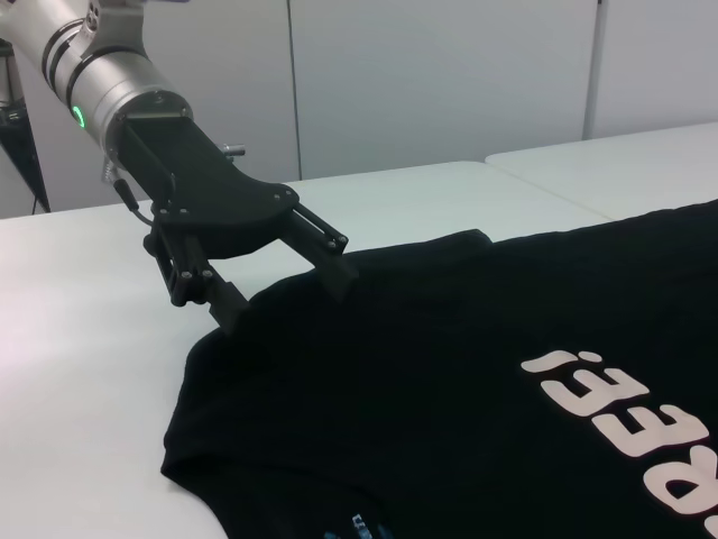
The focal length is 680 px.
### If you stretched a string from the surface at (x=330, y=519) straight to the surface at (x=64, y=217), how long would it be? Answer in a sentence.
As the crow flies, the surface at (x=330, y=519) to the surface at (x=64, y=217) is 50.9 cm.

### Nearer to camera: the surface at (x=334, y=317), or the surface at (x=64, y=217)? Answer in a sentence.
The nearer to the camera, of the surface at (x=334, y=317) and the surface at (x=64, y=217), is the surface at (x=334, y=317).

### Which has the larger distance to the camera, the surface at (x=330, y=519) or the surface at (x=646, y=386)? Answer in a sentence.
Between the surface at (x=330, y=519) and the surface at (x=646, y=386), the more distant from the lens is the surface at (x=646, y=386).

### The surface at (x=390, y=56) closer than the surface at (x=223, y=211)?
no

